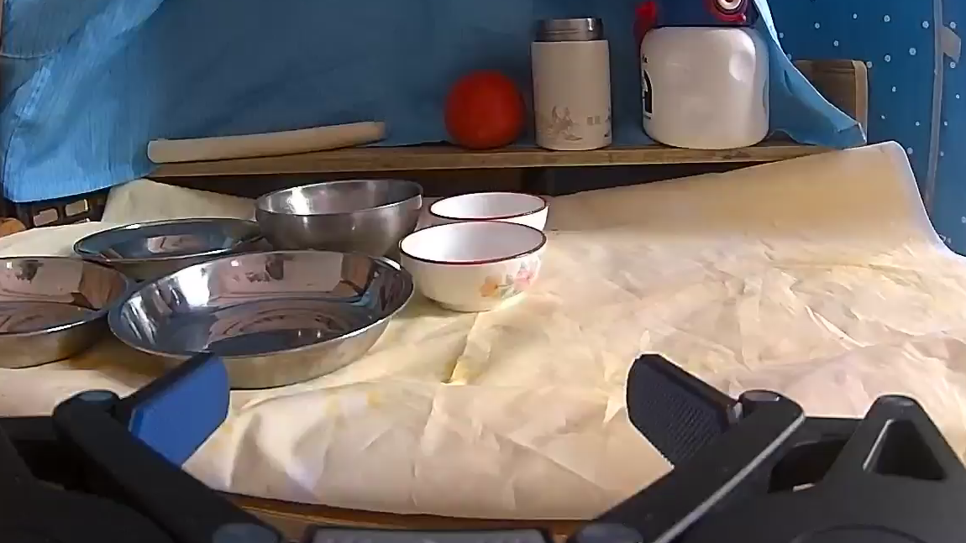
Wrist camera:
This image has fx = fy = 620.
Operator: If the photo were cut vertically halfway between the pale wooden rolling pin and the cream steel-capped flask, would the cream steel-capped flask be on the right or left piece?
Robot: right
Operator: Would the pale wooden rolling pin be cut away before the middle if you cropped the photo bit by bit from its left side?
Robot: yes
